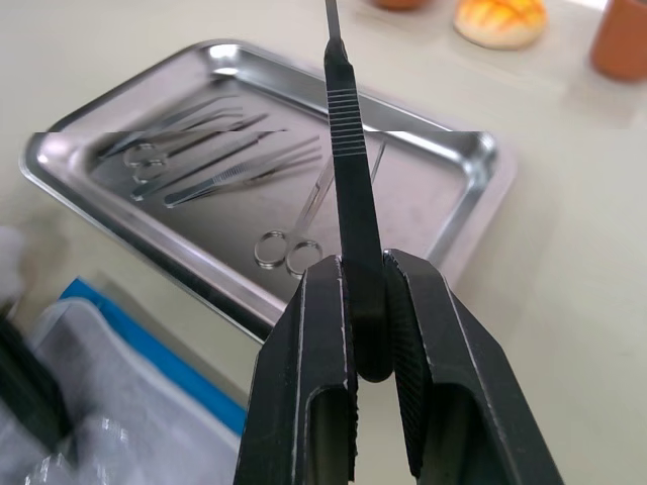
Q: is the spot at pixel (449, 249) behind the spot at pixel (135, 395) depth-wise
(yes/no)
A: yes
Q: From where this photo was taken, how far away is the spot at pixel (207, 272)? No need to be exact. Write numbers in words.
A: twenty-two centimetres
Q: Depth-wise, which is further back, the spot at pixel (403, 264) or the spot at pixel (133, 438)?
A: the spot at pixel (133, 438)
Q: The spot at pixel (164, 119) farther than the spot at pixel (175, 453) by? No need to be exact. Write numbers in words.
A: fourteen centimetres
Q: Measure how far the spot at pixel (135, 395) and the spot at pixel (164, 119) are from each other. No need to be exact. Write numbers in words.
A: twenty-two centimetres
